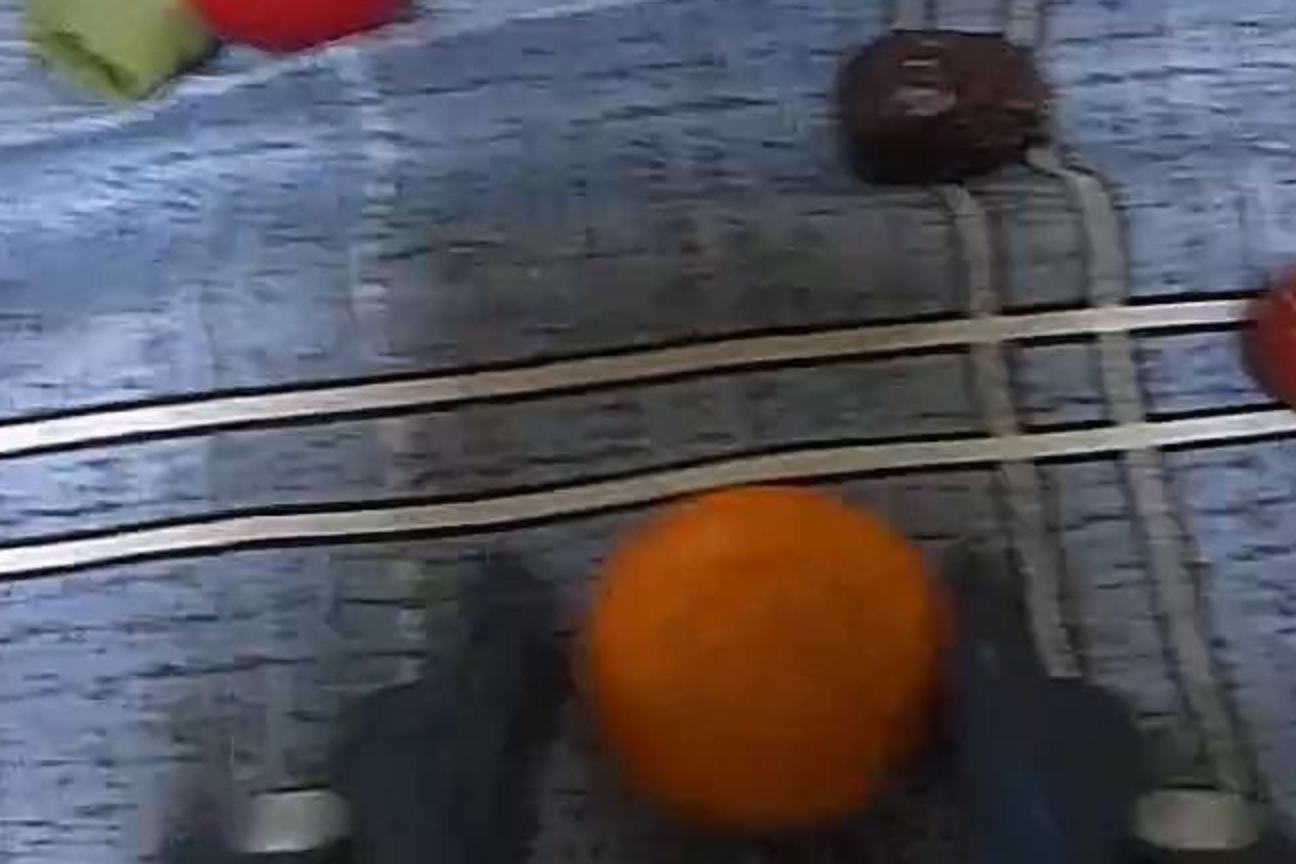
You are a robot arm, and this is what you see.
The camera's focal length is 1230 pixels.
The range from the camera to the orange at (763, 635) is 10.2 cm.
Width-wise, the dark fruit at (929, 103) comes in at 2.6 cm.
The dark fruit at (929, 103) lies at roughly 14.3 cm from the camera.
